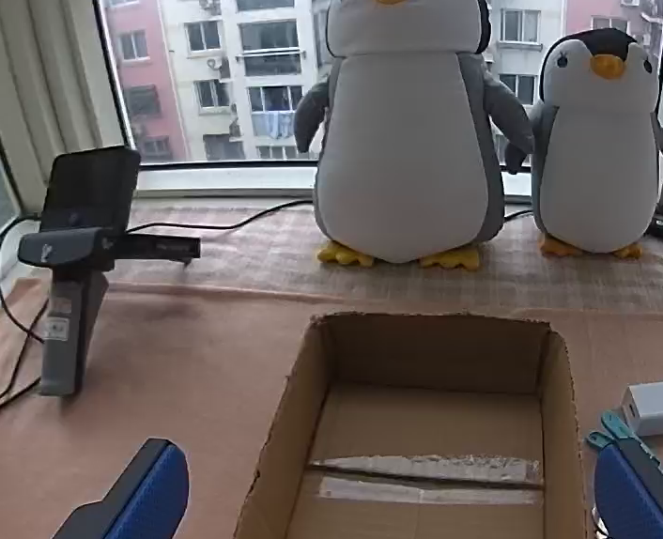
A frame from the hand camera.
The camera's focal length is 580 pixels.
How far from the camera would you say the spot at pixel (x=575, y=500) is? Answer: Close to 9.6 inches.
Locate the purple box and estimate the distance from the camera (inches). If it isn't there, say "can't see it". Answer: can't see it
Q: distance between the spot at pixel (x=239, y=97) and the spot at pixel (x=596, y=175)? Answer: I'd say 15.0 inches.
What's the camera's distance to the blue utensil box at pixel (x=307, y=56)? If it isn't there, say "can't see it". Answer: can't see it
